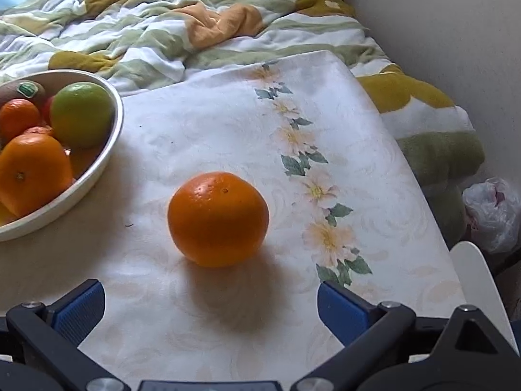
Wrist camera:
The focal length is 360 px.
### Would the loose orange make it through a 1 inch-wide passage? (Y/N)
N.

### Which sits closer to the camera, the kiwi or the loose orange, in this frame?
loose orange

### distance from the kiwi at [20, 92] to the loose orange at [217, 219] in inches? Leave out the unit.
8.7

